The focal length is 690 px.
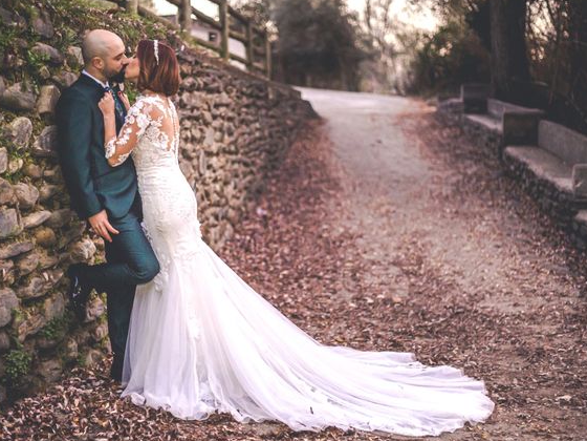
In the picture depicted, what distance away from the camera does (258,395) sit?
3922 mm

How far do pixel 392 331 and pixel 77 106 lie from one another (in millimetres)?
3160

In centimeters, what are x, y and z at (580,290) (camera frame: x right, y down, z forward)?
(264, 64, 637)

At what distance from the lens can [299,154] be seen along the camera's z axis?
11651 millimetres

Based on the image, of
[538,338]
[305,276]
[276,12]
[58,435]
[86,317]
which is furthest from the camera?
[276,12]

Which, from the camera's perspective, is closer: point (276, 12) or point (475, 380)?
point (475, 380)

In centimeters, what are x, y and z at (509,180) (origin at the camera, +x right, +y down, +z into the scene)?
(321, -60, 1021)

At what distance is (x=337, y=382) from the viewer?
13.6 ft

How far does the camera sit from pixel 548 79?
10.9 metres

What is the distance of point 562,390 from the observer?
443cm

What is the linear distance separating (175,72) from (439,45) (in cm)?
1522

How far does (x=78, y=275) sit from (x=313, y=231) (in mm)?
4728

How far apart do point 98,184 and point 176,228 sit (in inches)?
20.7

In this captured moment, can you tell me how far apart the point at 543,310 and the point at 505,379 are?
159 centimetres

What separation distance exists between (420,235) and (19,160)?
5614mm

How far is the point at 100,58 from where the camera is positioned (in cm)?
396

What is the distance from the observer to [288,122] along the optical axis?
12.4 m

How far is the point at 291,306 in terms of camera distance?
638 cm

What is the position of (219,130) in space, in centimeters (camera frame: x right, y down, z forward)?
(-90, -109, 832)

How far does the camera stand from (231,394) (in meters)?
3.99

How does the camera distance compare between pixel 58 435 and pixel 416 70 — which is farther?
pixel 416 70

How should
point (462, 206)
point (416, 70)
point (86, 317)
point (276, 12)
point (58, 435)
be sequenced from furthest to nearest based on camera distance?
point (276, 12) → point (416, 70) → point (462, 206) → point (86, 317) → point (58, 435)
